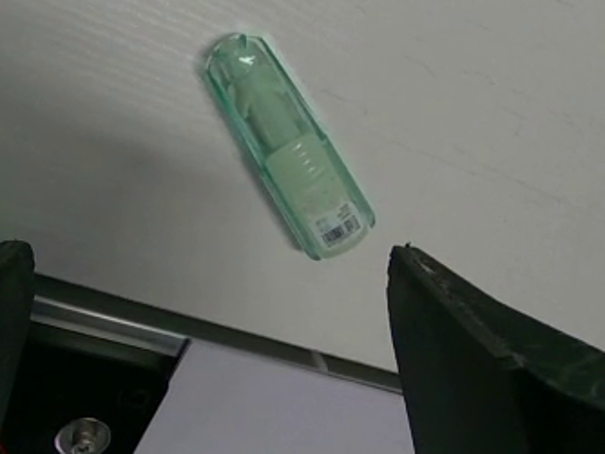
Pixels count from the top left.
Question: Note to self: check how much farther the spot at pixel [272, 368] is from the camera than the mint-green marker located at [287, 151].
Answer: About 0.051 m.

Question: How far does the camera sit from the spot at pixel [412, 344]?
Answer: 0.133 m from the camera.

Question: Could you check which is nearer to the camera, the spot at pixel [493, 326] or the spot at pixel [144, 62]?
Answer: The spot at pixel [493, 326] is closest.

